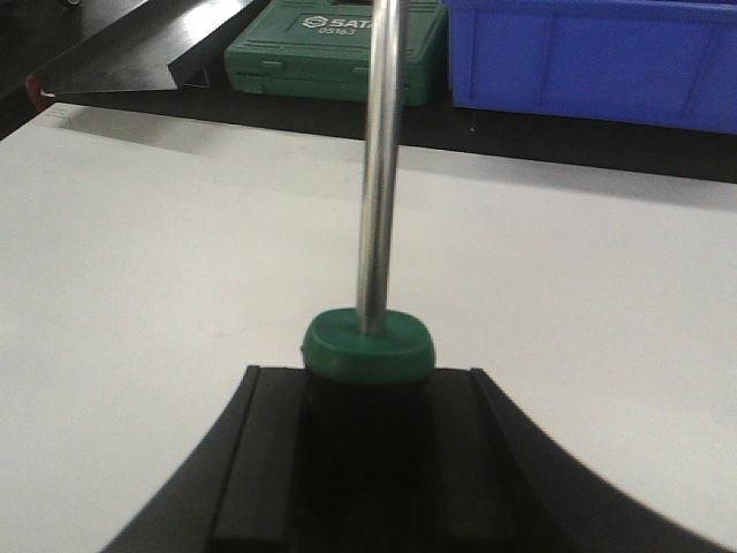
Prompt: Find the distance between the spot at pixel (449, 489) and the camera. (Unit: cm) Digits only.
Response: 7.7

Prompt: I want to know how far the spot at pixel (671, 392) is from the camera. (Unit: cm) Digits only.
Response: 53.7

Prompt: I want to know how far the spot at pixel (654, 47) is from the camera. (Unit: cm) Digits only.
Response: 70.9

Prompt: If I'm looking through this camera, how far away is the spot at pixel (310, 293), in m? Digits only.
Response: 0.669

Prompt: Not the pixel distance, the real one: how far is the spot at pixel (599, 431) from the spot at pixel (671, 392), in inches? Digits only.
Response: 3.4

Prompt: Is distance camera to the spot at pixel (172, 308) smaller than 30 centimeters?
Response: no

